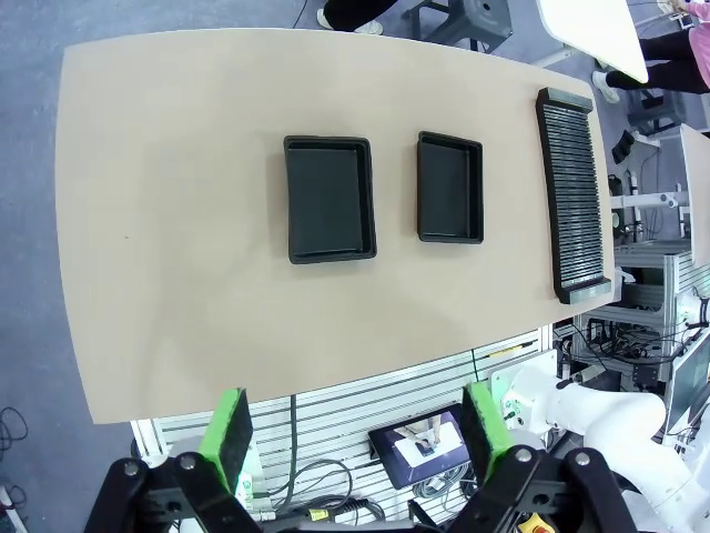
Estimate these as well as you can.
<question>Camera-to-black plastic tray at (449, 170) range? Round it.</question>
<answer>70 cm</answer>
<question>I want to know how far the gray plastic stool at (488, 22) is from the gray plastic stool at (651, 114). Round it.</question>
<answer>192 cm</answer>
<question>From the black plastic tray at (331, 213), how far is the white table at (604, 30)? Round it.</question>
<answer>111 cm</answer>
